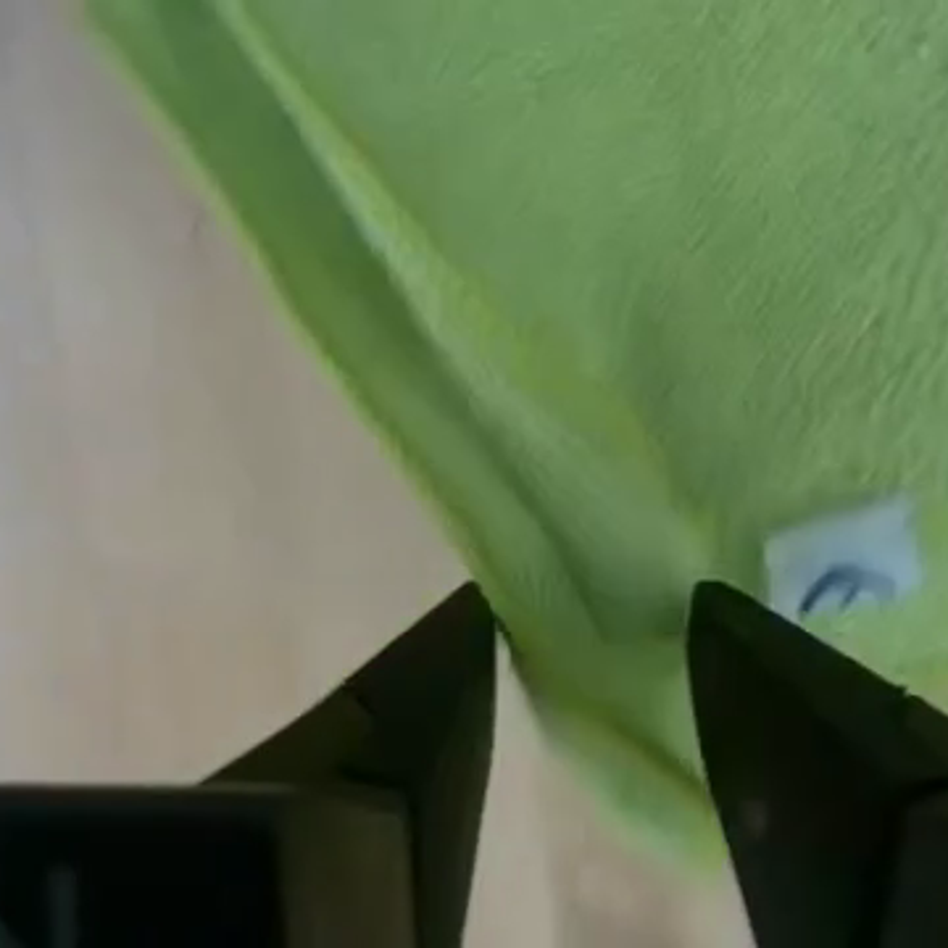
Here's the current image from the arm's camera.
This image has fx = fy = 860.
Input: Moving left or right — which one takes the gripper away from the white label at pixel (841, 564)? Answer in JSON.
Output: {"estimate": "left"}
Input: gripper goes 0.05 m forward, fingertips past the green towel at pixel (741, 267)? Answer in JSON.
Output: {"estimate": true}
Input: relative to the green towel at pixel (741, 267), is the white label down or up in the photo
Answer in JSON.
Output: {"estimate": "down"}
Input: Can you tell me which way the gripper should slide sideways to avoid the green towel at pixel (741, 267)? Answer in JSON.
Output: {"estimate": "left"}
